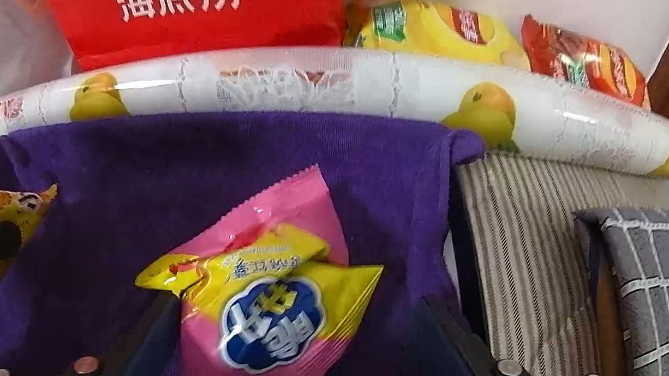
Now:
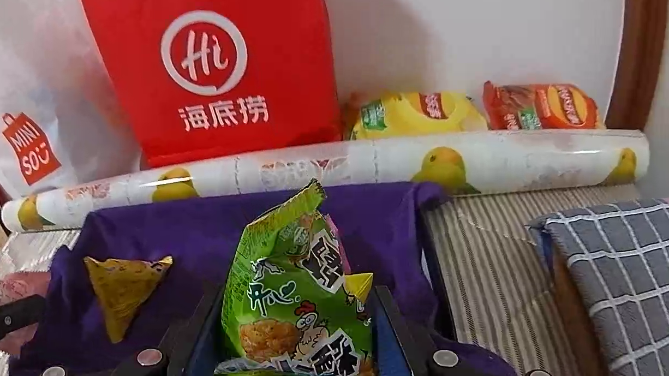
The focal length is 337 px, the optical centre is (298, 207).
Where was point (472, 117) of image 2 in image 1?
[515, 52]
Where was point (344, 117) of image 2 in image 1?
[348, 16]
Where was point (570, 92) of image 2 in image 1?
[621, 58]
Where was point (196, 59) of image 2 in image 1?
out of view
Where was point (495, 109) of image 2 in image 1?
[537, 51]
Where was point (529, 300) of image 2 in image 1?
[565, 317]
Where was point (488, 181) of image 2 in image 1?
[537, 143]
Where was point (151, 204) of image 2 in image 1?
[69, 124]
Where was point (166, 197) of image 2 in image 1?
[88, 114]
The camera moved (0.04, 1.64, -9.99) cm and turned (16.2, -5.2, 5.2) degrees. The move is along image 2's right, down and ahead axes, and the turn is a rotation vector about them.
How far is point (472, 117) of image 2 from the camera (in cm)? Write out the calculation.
In image 1: (515, 52)
Lens distortion: too large to triangulate
Depth by eye ≈ 33.8 cm
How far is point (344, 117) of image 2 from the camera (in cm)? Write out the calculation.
In image 1: (348, 16)
Lens distortion: too large to triangulate
Depth by eye ≈ 36.3 cm
